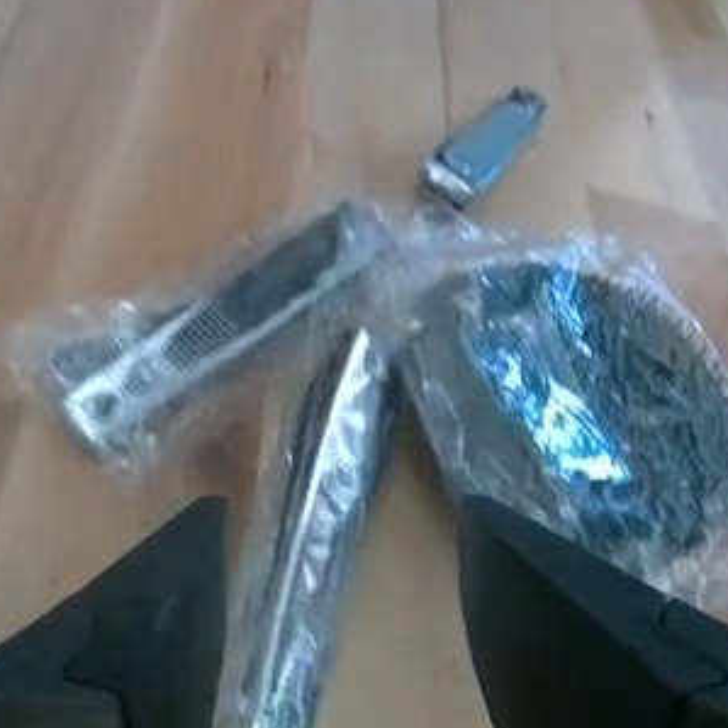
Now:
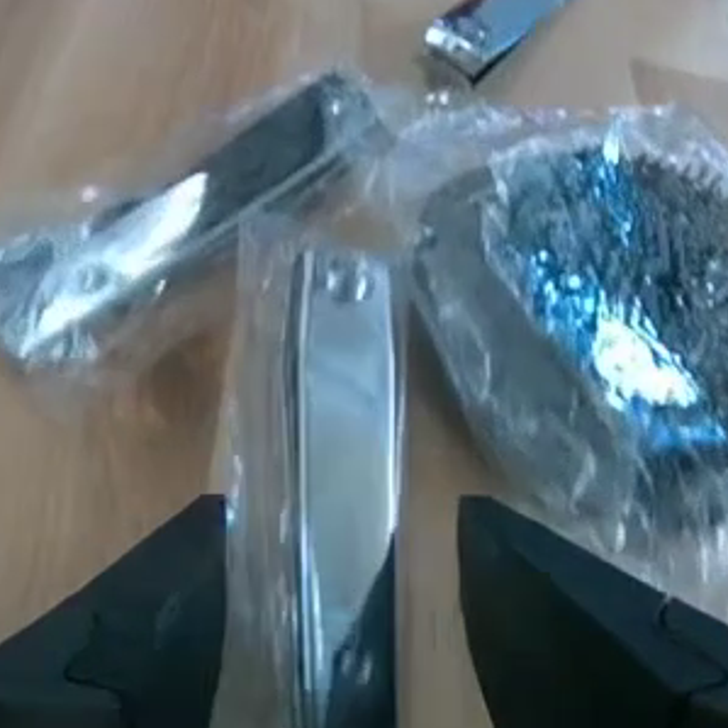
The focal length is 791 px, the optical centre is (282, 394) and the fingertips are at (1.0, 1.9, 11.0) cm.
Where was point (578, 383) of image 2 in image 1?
[532, 455]
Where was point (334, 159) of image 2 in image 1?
[353, 276]
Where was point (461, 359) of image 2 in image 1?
[440, 426]
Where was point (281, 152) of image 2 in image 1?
[307, 268]
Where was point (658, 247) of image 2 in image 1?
[603, 352]
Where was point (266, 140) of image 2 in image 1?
[294, 257]
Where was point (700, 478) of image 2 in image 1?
[626, 544]
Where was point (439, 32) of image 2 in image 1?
[436, 170]
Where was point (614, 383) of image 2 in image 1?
[561, 459]
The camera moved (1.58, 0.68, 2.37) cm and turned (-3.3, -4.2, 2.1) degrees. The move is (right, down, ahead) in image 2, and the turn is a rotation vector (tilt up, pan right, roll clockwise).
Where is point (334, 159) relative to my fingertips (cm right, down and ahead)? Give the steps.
In image 1: (353, 276)
Lens distortion: small
With the camera's turn undone = (353, 276) rotated by (3.3, 4.2, -2.1) degrees = (408, 224)
Disparity in x = 408 − 334 = 74 px
Pixels from centre = 408 − 282 = 126 px
Depth = (focal length × move right − pixels from centre × move ahead) ÷ disparity = (791 × 1.58 − 126 × 2.37) ÷ 74 = (1249.78 − 298.62) ÷ 74 = 951.16 ÷ 74 = 12.9 cm
Right of the camera = (x − centre x) × depth ÷ focal length = (334 − 282) × 12.9 ÷ 791 = 0.8 cm
Down from the camera = (y − centre y) × depth ÷ focal length = (159 − 394) × 12.9 ÷ 791 = -3.8 cm
Offset = (right, down, depth) − fingertips = (0.8, -3.8, 12.9) − (1.0, 1.9, 11.0) = (-0.2, -5.7, 1.9) cm
Between the fingers? no
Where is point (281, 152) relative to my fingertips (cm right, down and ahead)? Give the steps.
In image 1: (307, 268)
Lens distortion: small
With the camera's turn undone = (307, 268) rotated by (3.3, 4.2, -2.1) degrees = (360, 218)
Disparity in x = 360 − 281 = 79 px
Pixels from centre = 360 − 282 = 78 px
Depth = (focal length × move right − pixels from centre × move ahead) ÷ disparity = (791 × 1.58 − 78 × 2.37) ÷ 79 = (1249.78 − 184.86) ÷ 79 = 1064.92 ÷ 79 = 13.5 cm
Right of the camera = (x − centre x) × depth ÷ focal length = (281 − 282) × 13.5 ÷ 791 = 0.0 cm
Down from the camera = (y − centre y) × depth ÷ focal length = (152 − 394) × 13.5 ÷ 791 = -4.1 cm
Offset = (right, down, depth) − fingertips = (0.0, -4.1, 13.5) − (1.0, 1.9, 11.0) = (-1.0, -6.0, 2.5) cm
Between the fingers? no
